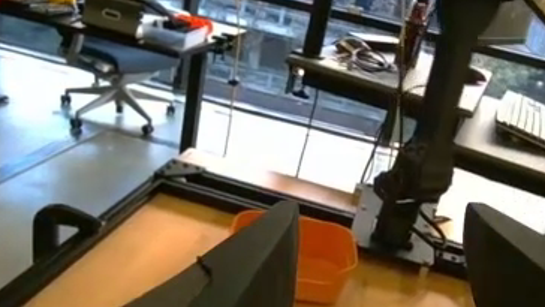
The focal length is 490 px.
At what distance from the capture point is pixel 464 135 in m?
1.079

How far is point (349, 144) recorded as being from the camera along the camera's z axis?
10.651 feet

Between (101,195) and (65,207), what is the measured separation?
1817mm

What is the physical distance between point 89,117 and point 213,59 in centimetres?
115.2

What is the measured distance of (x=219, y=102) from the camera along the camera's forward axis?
348.3 centimetres

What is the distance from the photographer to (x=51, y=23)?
203.7 centimetres

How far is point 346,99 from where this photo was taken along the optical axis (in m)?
1.175

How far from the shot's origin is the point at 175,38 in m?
1.963

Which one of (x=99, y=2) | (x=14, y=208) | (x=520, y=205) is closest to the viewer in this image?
(x=520, y=205)

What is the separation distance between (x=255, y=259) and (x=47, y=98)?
3557mm

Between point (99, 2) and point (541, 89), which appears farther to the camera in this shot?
point (541, 89)

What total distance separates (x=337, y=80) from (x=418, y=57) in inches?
10.21

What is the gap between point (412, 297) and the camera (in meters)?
0.629

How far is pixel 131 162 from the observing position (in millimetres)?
2707

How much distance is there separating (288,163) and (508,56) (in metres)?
1.730

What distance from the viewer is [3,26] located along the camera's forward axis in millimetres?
3861

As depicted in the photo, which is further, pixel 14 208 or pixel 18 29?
pixel 18 29

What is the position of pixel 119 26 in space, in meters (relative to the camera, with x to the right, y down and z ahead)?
(-0.593, -0.501, 1.981)

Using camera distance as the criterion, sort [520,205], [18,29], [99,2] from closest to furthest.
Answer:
[520,205] → [99,2] → [18,29]

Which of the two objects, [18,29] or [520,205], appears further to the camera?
[18,29]

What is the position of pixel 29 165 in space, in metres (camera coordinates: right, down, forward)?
(-1.165, 0.056, 2.519)

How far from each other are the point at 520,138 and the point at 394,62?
1.217 ft

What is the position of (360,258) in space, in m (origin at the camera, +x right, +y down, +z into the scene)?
(0.128, 0.152, 0.695)
